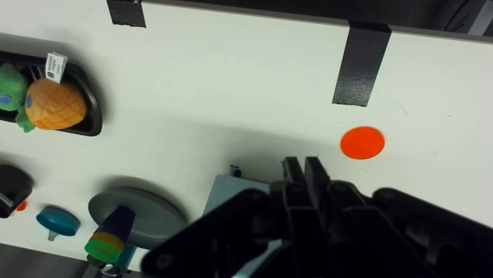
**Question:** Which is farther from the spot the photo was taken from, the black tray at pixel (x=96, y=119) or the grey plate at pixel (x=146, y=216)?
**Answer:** The more distant is the grey plate.

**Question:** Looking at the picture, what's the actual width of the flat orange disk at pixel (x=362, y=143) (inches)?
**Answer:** Approximately 3 in.

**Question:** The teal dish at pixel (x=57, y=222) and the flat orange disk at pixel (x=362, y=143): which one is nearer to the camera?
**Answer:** The flat orange disk is closer.

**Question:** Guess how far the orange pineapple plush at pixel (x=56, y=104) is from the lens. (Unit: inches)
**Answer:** 17 in, roughly.

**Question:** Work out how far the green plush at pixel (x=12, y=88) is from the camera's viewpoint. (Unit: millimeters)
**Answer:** Roughly 460 mm from the viewpoint.

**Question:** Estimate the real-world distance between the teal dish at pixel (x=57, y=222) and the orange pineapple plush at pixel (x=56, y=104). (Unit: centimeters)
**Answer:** roughly 53 cm

